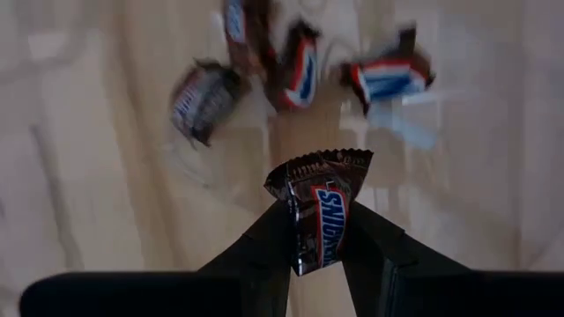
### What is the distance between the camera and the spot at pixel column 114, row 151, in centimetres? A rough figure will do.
17 cm.

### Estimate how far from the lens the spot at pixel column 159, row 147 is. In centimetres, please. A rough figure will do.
I'd estimate 17 cm.

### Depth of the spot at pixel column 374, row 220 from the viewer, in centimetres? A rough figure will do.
8 cm.

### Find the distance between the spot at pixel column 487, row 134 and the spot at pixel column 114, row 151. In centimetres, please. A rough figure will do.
It's about 22 cm.

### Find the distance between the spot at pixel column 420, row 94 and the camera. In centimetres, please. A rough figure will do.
The camera is 16 cm from the spot at pixel column 420, row 94.

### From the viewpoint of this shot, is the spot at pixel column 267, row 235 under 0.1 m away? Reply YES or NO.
YES

